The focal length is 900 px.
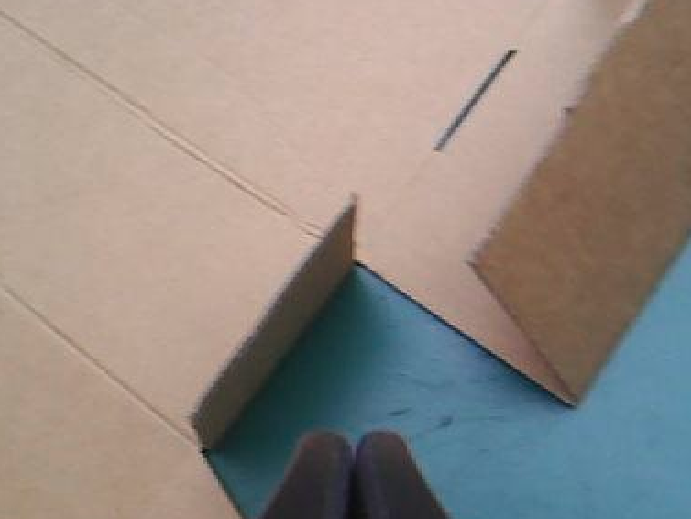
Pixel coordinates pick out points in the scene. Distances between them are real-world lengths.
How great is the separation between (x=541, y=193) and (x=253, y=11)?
0.20 meters

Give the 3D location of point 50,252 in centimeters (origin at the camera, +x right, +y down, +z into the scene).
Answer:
(-12.9, -0.3, 39.6)

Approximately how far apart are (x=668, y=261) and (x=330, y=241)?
0.14m

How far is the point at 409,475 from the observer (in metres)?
0.10

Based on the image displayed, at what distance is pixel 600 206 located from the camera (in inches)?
12.36

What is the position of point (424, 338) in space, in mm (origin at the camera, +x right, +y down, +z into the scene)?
(31, 31, 359)

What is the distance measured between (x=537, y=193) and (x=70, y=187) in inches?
8.60

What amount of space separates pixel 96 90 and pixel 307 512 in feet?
1.19

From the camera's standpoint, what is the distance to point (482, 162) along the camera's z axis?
38.2cm

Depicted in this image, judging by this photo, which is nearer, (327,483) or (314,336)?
(327,483)

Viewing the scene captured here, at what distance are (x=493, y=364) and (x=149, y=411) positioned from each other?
0.456 feet

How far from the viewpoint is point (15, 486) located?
362 millimetres

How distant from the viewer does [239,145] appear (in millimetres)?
402

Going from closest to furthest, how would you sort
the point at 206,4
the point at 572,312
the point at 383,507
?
the point at 383,507, the point at 572,312, the point at 206,4

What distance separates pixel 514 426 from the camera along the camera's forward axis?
1.125ft

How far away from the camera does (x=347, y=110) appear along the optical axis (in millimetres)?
400

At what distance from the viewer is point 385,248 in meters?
0.37

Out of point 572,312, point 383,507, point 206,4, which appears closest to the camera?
point 383,507

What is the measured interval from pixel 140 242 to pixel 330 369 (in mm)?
102

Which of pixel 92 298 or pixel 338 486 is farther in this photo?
pixel 92 298

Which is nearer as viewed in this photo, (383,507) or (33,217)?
(383,507)

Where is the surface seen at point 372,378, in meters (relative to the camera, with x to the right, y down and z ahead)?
(0.011, 0.047, 0.357)

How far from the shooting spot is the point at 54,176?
1.342 ft
